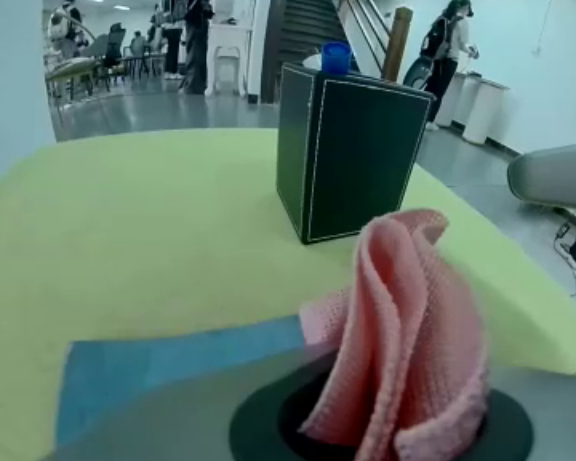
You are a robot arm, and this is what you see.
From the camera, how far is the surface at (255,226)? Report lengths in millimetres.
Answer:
198 millimeters
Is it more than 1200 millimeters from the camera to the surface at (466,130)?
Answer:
Yes
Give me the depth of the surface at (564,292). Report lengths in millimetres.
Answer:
119 millimeters
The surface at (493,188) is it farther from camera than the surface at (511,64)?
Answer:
No
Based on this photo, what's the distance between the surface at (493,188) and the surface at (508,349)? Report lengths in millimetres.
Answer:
1962 millimeters
